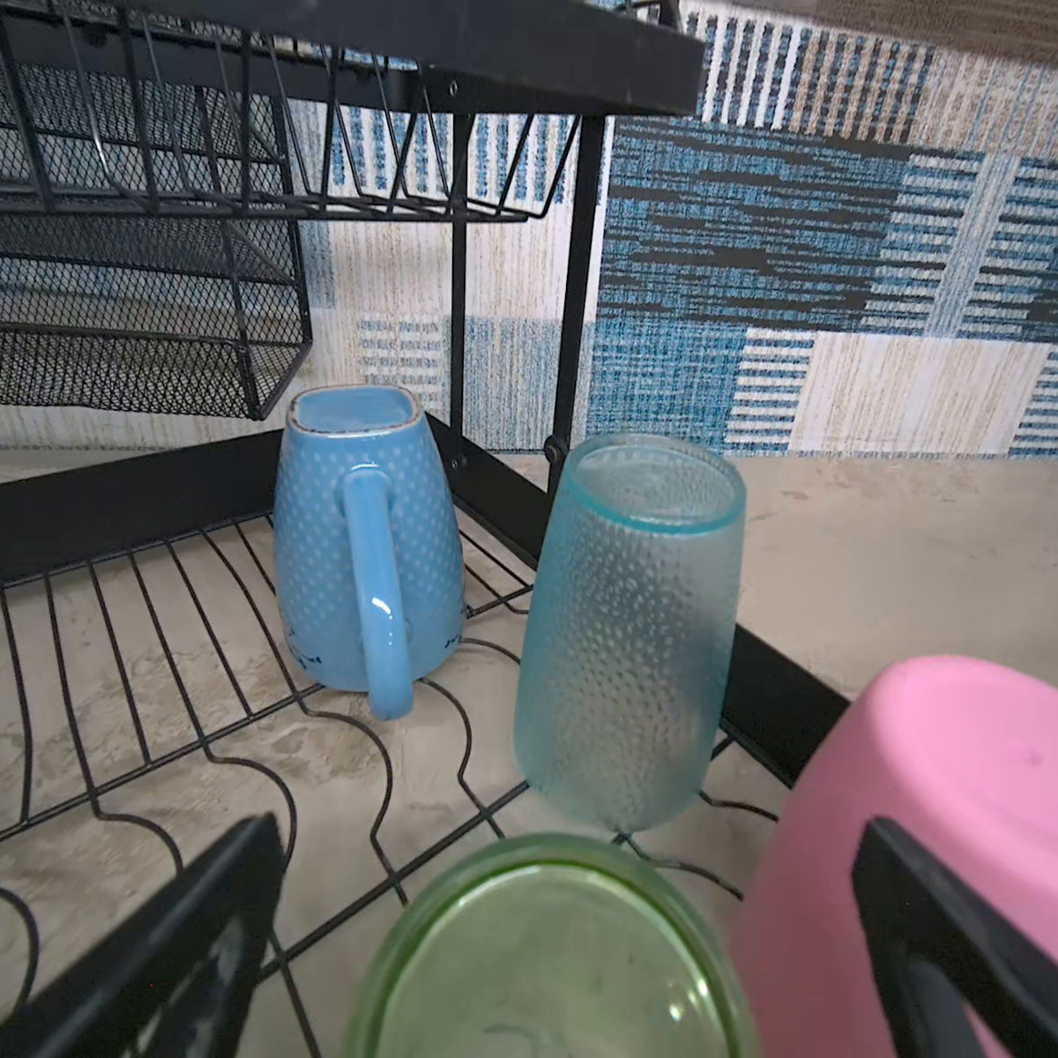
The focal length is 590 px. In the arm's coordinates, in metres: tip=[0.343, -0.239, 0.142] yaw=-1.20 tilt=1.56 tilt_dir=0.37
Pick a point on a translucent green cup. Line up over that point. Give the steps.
Translucent green cup: pixel (556, 953)
Going straight down, the gripper lands at: (563, 895)
Offset right in the picture ≈ -0.001 m
Offset up in the picture ≈ -0.007 m
Picture right, in the arm's axes = (cos(yaw), sin(yaw)) = (cos(-1.20), sin(-1.20)) = (0.362, -0.932)
Picture up, in the arm's axes = (-sin(yaw), cos(yaw)) = (0.932, 0.362)
Move = offset right * picture right + offset up * picture up = -0.001 * (0.362, -0.932) + (-0.007) * (0.932, 0.362) = (-0.007, -0.002) m
Target = tip + move = (0.343, -0.239) + (-0.007, -0.002) = (0.336, -0.241) m
Distance to move = sqrt((-0.007)^2 + (-0.002)^2) = 0.007 m
Lined up before moving (within 0.02 m)? 0.007 < 0.02, so yes
